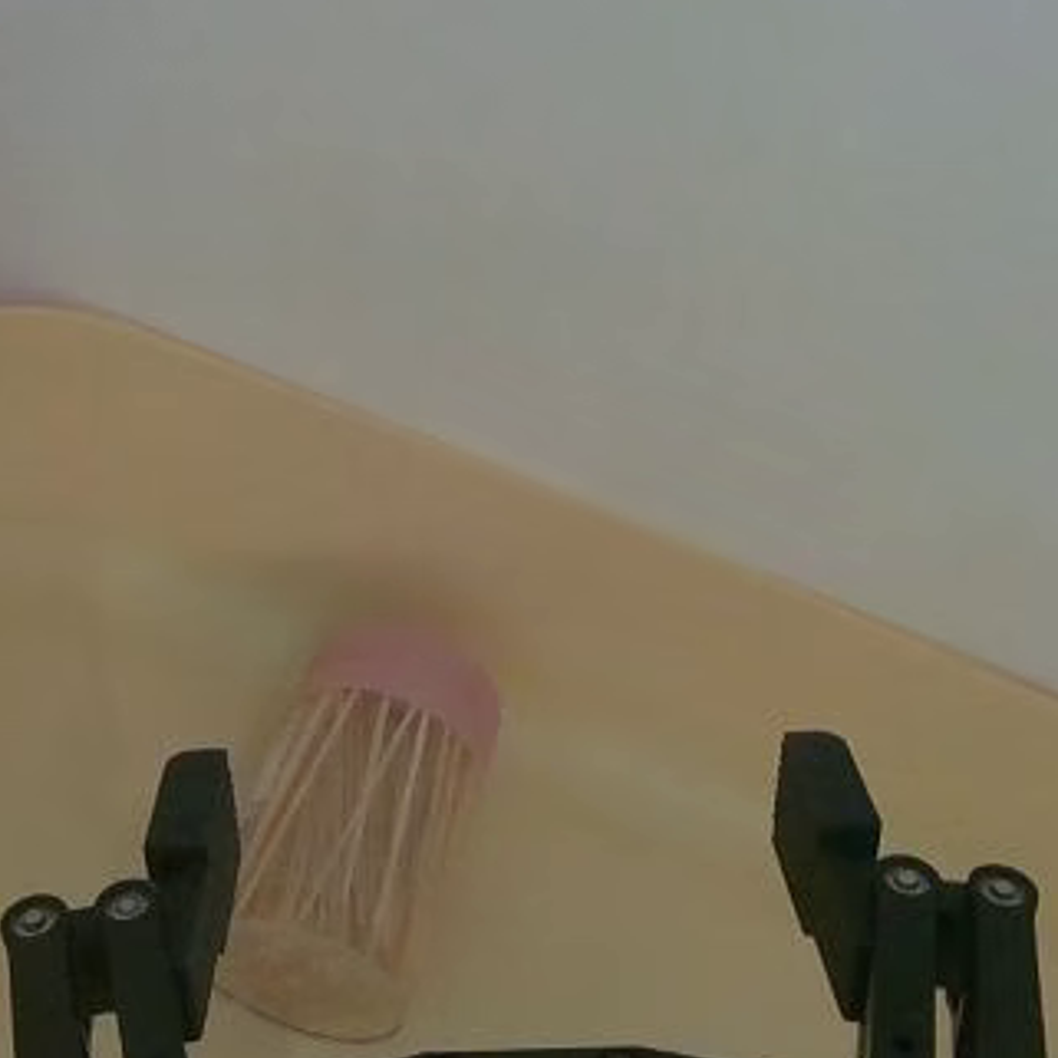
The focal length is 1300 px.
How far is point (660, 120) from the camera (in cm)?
23.3
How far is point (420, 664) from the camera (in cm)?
30.5
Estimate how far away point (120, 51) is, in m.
0.257
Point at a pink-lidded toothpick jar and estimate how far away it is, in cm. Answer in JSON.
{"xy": [364, 832], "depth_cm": 27.5}
